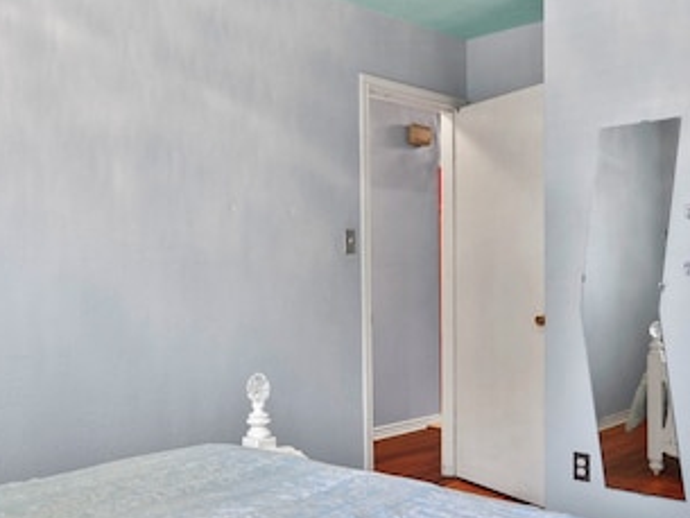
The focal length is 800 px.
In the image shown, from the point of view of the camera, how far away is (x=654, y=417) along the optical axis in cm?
312

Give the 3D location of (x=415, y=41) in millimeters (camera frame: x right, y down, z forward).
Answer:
(365, -1151, 4264)

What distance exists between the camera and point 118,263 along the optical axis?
294cm

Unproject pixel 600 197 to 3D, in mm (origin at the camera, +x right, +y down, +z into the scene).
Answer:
(1019, -246, 3279)

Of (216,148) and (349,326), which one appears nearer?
(216,148)

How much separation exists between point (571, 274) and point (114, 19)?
2079mm

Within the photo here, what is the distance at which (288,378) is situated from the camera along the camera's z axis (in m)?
3.57

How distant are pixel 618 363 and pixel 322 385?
4.28 feet

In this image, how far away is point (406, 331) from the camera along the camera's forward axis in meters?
5.54

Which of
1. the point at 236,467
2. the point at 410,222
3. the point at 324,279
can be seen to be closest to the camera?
the point at 236,467

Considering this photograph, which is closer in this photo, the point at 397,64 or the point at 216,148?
the point at 216,148

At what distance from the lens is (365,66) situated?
3.99m

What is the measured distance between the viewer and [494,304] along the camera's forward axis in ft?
13.6

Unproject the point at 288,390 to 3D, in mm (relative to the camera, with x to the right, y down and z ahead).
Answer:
(-258, 586, 3571)

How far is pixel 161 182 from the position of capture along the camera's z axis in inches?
122

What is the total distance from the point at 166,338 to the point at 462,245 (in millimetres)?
1879

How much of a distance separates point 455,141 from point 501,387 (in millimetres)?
1356

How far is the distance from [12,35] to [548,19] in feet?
6.96

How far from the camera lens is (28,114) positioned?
8.75 ft

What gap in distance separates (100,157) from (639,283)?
210 centimetres

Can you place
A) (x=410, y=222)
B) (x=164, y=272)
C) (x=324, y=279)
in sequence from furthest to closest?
(x=410, y=222)
(x=324, y=279)
(x=164, y=272)

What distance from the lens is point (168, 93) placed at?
3.12m

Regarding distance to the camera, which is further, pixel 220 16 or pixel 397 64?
pixel 397 64
